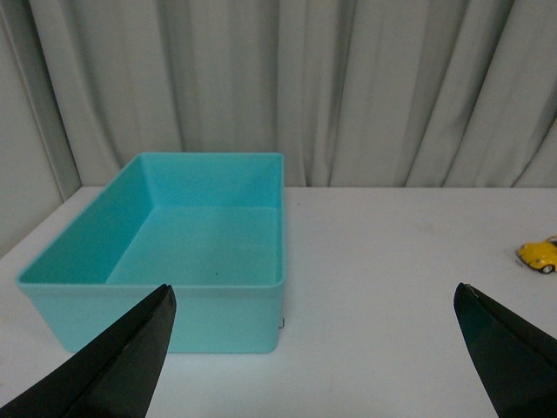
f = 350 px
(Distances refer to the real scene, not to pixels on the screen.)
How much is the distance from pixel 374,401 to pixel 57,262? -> 348 mm
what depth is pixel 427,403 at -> 332 mm
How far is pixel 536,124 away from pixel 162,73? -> 635 mm
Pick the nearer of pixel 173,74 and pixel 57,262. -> pixel 57,262
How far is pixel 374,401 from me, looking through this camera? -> 334 mm
